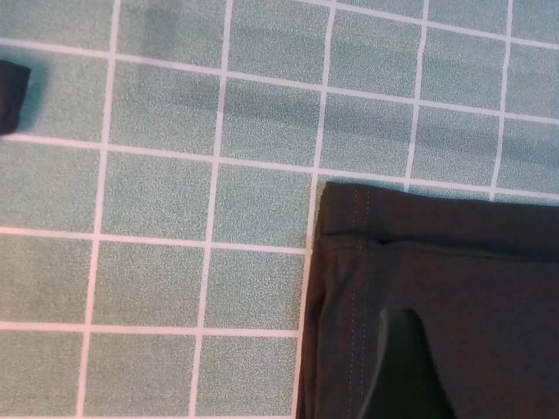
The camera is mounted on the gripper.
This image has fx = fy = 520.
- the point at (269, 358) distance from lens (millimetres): 243
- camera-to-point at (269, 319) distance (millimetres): 243
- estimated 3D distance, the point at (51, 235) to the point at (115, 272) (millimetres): 30
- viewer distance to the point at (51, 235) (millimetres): 227
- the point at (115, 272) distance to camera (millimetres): 231
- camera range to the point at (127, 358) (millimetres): 232
